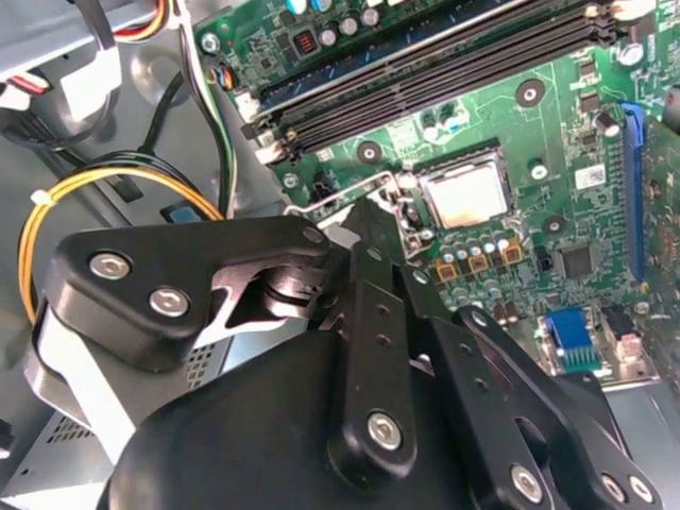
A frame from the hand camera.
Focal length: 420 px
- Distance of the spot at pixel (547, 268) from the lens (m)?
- approx. 0.227 metres
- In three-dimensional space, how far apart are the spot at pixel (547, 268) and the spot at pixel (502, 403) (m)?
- approx. 0.165 metres
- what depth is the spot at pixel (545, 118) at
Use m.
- approx. 0.186 metres
